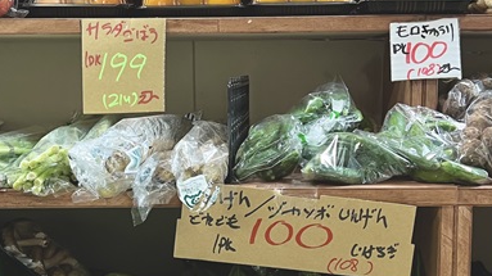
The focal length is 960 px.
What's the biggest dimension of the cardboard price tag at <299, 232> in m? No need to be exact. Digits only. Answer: 0.4
